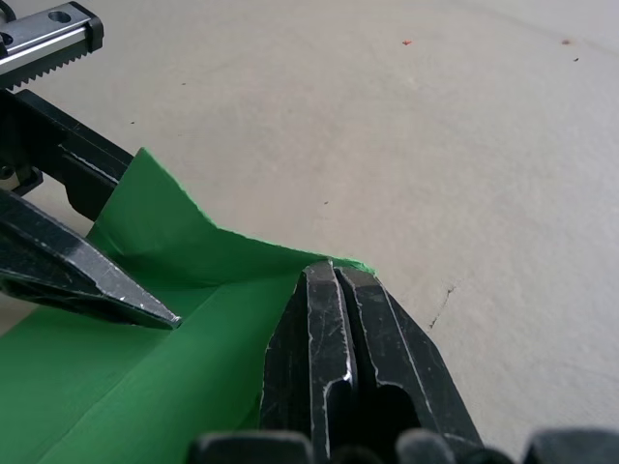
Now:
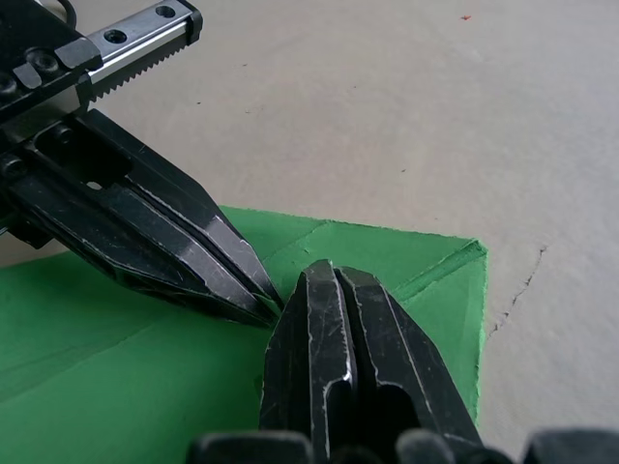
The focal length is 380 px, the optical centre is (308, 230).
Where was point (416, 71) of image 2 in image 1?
[351, 96]
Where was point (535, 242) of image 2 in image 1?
[444, 282]
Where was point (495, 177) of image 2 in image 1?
[414, 212]
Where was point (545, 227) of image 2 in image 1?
[456, 267]
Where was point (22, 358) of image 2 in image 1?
out of view
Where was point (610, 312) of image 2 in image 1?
[506, 358]
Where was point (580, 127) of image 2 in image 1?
[501, 161]
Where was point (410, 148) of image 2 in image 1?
[336, 178]
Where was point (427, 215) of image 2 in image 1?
[344, 250]
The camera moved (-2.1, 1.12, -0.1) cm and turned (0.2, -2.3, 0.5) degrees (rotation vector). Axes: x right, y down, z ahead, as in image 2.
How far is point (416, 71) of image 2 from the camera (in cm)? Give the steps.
In image 1: (351, 96)
Lens distortion: small
Without the rotation = (351, 96) rotated by (-0.2, 2.3, -0.5) degrees = (365, 96)
Shift in x = 365 - 416 = -51 px
Pixels from centre = 365 - 308 = 57 px
Depth = (focal length * move right - pixels from centre * move ahead) / shift = (380 * (-2.1) - 57 * (-0.1)) / (-51) = (-798 - (-5.7)) / (-51) = -792.3 / (-51) = 15.5 cm
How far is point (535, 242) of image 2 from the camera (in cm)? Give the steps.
In image 1: (444, 282)
Lens distortion: small
Without the rotation = (444, 282) rotated by (-0.2, 2.3, -0.5) degrees = (462, 283)
Shift in x = 462 - 535 = -73 px
Pixels from centre = 462 - 308 = 154 px
Depth = (focal length * move right - pixels from centre * move ahead) / shift = (380 * (-2.1) - 154 * (-0.1)) / (-73) = (-798 - (-15.4)) / (-73) = -782.6 / (-73) = 10.7 cm
